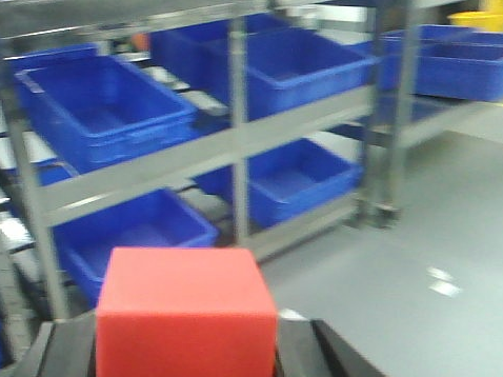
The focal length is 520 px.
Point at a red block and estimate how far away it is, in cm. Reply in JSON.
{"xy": [184, 350], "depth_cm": 9.3}
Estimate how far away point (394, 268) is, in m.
1.805
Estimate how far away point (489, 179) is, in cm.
231.8
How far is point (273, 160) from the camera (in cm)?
206.9
